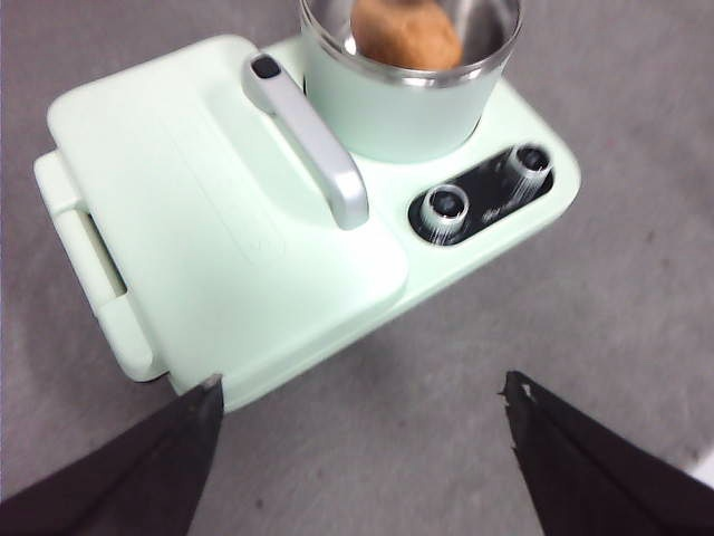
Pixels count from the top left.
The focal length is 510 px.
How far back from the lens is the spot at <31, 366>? 0.368 metres
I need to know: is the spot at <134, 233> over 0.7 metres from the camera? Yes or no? no
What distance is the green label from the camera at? I can't find the green label in this picture.
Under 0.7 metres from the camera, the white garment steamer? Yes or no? I don't see a white garment steamer.
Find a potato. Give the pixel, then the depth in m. <404, 35>, 0.356 metres
